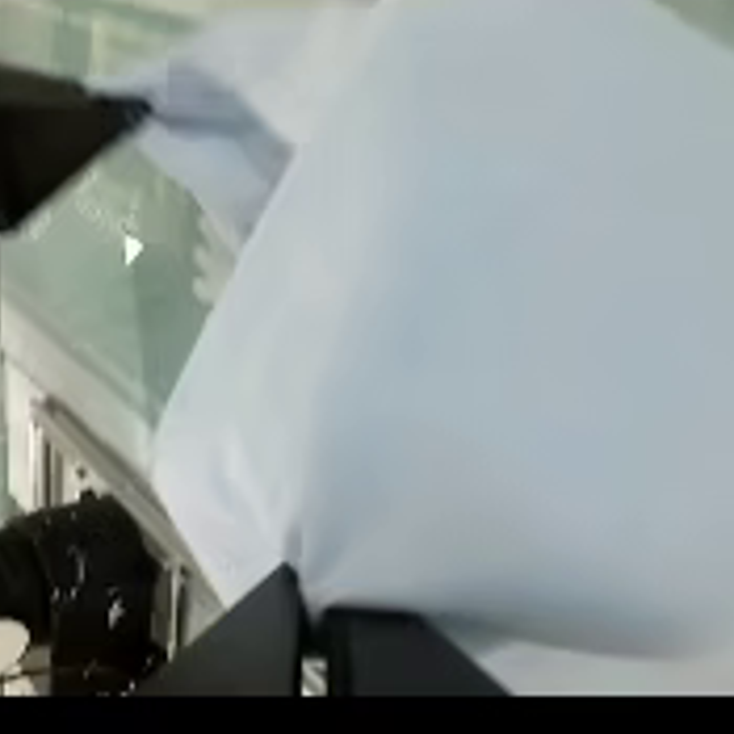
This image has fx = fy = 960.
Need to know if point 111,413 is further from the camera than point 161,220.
yes
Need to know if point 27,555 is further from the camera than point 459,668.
yes
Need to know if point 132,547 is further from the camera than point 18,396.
no
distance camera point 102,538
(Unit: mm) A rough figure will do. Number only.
673
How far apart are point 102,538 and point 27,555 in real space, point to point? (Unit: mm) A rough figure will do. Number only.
55
